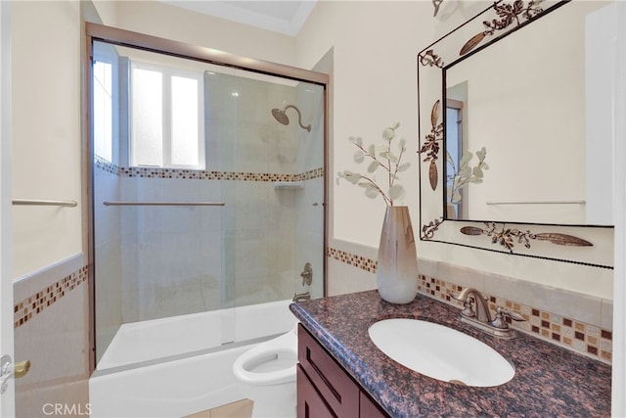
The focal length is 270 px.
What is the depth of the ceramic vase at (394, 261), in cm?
101.6
